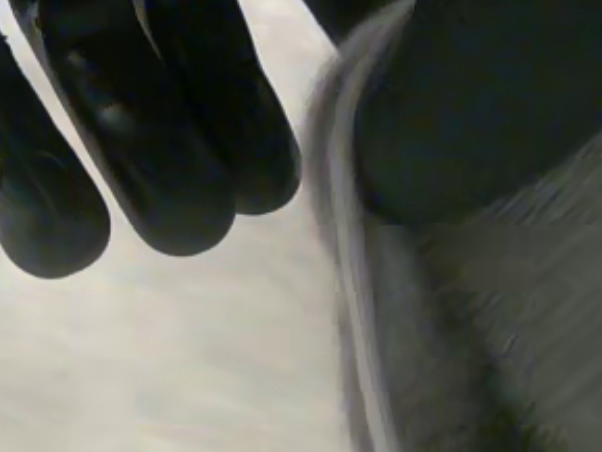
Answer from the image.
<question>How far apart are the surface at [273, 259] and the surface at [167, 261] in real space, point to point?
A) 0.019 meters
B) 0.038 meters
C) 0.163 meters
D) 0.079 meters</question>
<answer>D</answer>
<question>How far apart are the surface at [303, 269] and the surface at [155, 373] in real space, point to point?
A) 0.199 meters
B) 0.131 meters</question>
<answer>B</answer>
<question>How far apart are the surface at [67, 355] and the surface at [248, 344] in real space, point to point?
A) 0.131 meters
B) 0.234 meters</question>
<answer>A</answer>
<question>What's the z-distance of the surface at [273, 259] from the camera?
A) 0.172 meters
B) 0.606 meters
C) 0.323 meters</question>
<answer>B</answer>
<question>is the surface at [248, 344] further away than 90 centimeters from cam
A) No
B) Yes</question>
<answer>A</answer>
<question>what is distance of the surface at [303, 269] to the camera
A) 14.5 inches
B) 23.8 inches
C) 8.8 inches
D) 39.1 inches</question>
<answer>B</answer>
